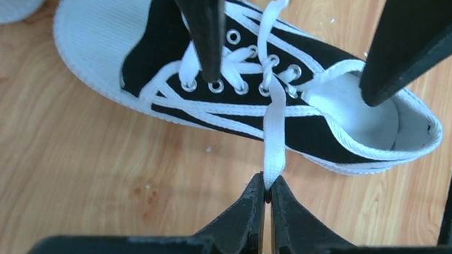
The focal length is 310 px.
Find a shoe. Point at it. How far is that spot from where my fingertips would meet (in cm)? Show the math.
Where the fingertips would meet: at (267, 182), depth ≈ 14.9 cm
Shoe: at (126, 49), depth ≈ 17.8 cm
Ahead = object depth - fingertip depth = 17.8 - 14.9 = 2.9 cm
Right of the fingertips ≈ -8.1 cm
Down from the fingertips ≈ -7.3 cm
Straight-line distance = √(ahead² + right² + down²) = √(2.9² + (-8.1)² + (-7.3)²) = 11.3 cm
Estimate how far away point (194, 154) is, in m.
0.232
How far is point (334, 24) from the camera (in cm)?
26.0
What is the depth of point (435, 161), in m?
0.298
